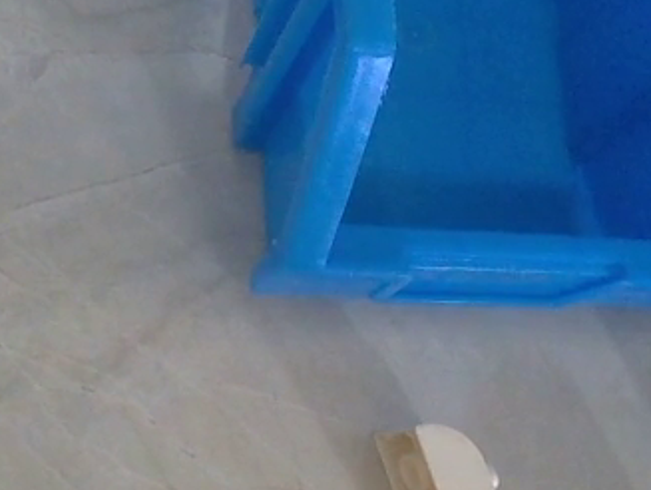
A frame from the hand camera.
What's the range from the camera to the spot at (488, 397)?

It's 29.5 cm away.

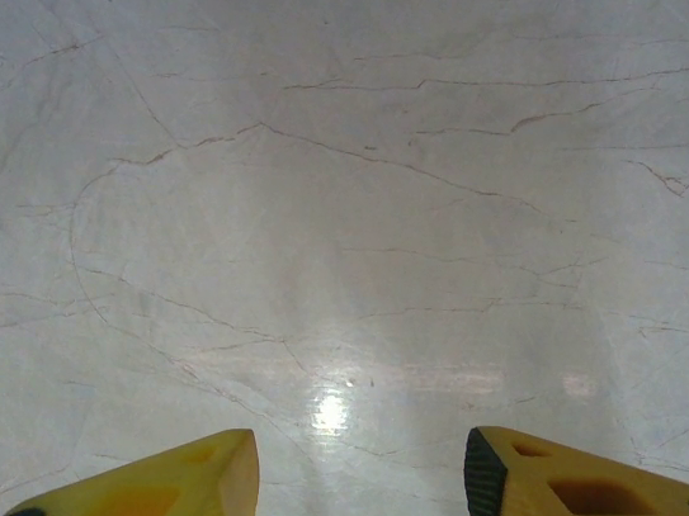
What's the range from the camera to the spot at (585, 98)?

It's 16.0 cm away.

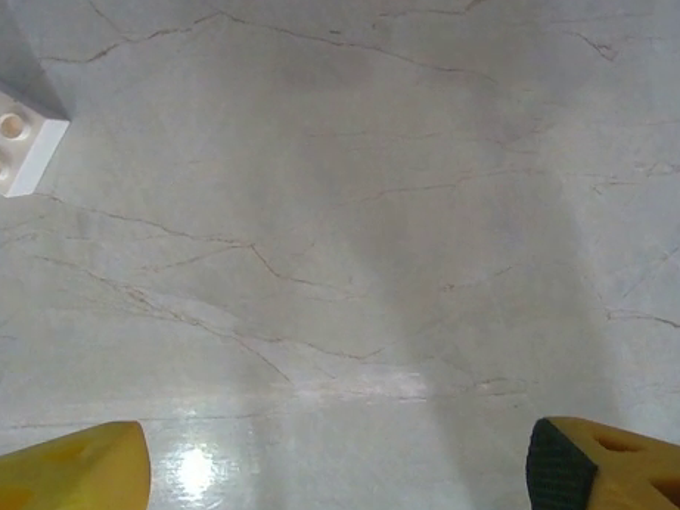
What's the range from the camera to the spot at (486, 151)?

It's 21.9 cm away.

